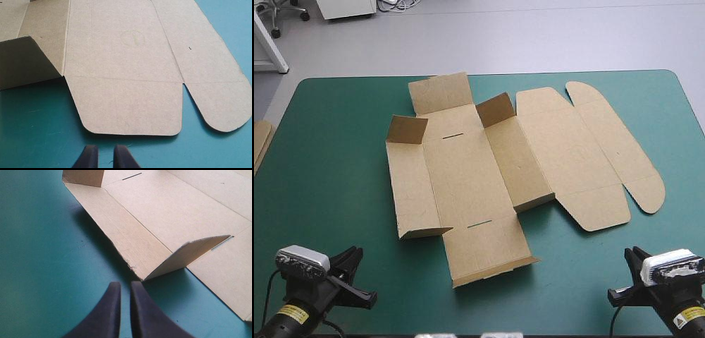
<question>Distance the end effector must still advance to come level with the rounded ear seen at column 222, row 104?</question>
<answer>Approx. 19.6 cm.</answer>
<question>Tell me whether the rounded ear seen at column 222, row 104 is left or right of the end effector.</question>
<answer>Right.</answer>
